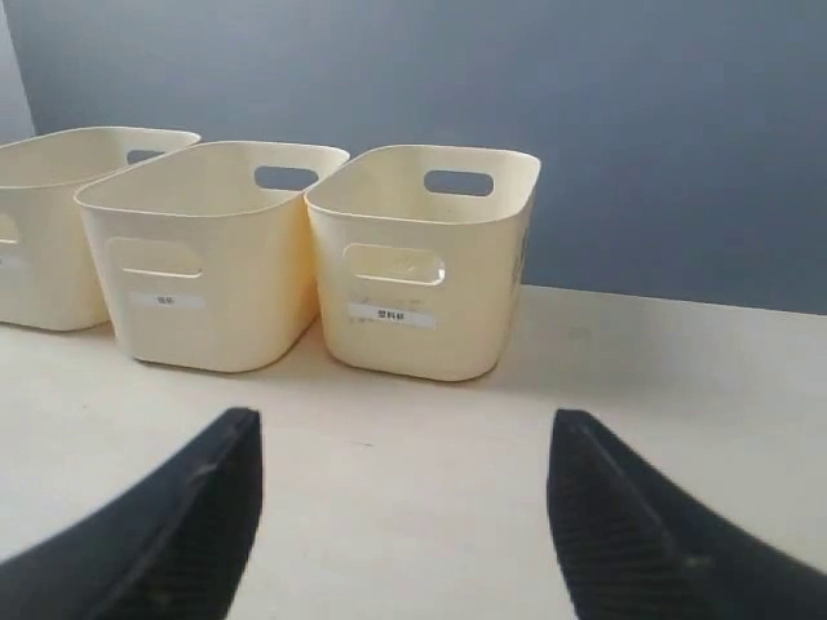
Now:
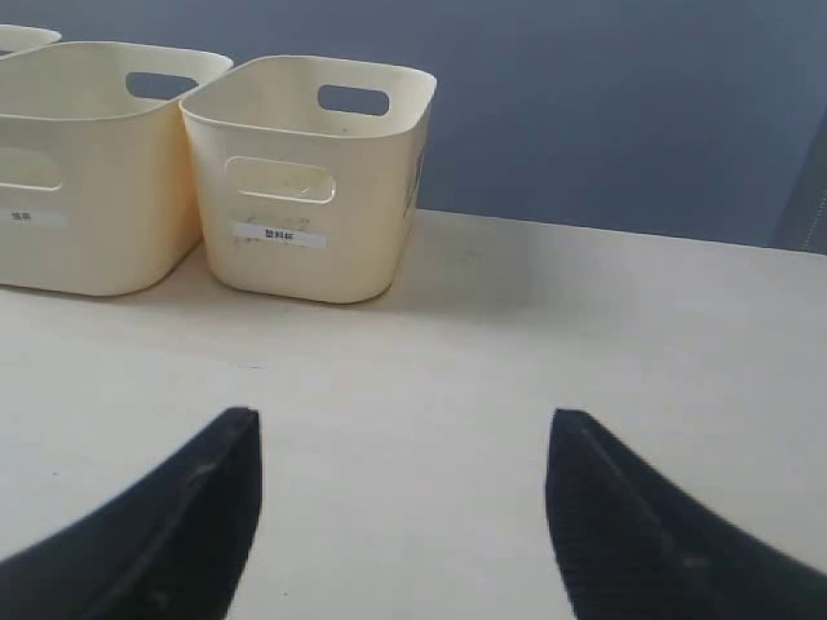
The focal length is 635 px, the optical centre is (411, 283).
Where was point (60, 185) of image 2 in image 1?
[200, 272]
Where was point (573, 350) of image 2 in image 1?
[693, 436]
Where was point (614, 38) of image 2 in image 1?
[722, 111]
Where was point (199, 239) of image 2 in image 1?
[316, 318]
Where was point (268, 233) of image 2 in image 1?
[381, 313]
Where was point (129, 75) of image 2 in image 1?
[258, 169]
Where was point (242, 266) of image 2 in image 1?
[355, 344]
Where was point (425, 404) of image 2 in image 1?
[537, 489]
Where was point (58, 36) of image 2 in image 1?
[198, 138]
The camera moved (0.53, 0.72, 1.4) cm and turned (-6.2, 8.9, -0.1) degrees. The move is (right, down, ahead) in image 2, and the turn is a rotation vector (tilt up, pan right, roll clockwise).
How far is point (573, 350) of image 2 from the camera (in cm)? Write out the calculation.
Same point in image 1: (693, 436)
Lens distortion: small
Without the rotation = (693, 436) rotated by (6.2, -8.9, 0.1) degrees = (577, 359)
Disparity in y = 359 - 350 = 9 px, too small to triangulate
Estimated depth ≈ 48.6 cm
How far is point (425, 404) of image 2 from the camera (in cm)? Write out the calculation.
Same point in image 1: (537, 489)
Lens distortion: small
Without the rotation = (537, 489) rotated by (6.2, -8.9, 0.1) degrees = (434, 412)
Disparity in x = 434 - 425 = 9 px, too small to triangulate
Estimated depth ≈ 41.8 cm
